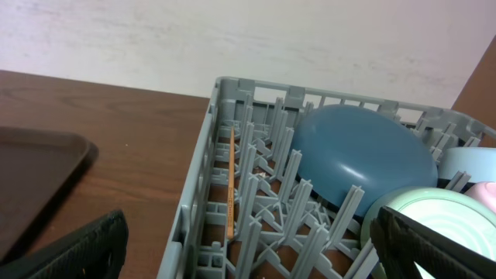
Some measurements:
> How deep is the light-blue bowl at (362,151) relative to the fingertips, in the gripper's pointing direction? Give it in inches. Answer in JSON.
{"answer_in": 7.6}
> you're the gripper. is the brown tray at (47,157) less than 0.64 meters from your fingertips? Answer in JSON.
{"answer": true}
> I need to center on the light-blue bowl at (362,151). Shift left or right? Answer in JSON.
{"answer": "right"}
